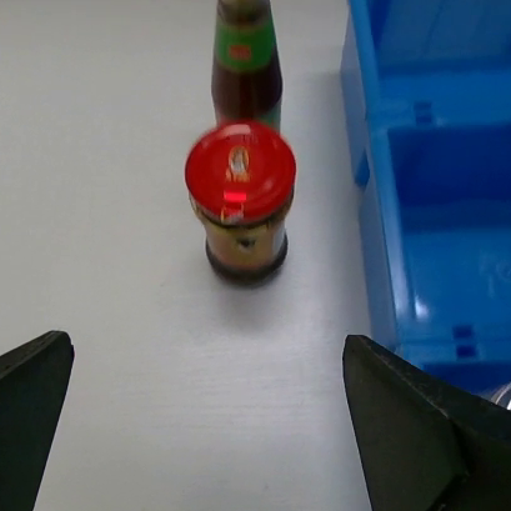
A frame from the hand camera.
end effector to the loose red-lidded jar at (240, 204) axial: 13.3 cm
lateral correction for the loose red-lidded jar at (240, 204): Right 1.5 cm
